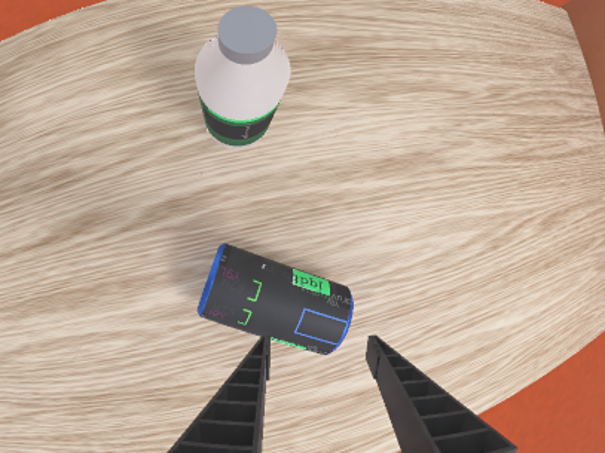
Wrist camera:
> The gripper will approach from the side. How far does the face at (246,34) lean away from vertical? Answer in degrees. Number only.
90
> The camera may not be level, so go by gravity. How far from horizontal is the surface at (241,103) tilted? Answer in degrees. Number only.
62
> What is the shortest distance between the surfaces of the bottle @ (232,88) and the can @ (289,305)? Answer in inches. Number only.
3
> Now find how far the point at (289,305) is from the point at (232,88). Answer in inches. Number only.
6
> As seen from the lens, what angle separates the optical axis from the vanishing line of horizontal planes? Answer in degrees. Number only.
78
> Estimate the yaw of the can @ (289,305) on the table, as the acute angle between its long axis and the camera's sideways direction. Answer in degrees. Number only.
21
